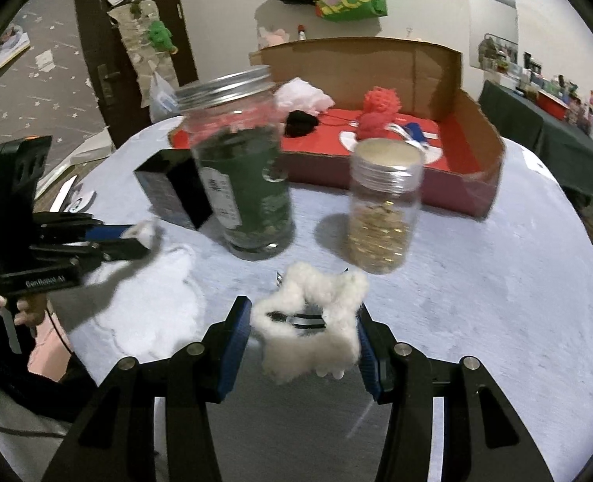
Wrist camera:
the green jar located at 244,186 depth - 13.3cm
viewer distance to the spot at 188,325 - 14.4cm
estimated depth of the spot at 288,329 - 11.0cm
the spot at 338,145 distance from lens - 28.1cm
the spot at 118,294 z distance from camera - 16.9cm
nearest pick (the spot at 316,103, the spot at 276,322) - the spot at 276,322
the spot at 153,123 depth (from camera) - 116.8cm
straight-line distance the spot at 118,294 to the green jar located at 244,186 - 15.5cm
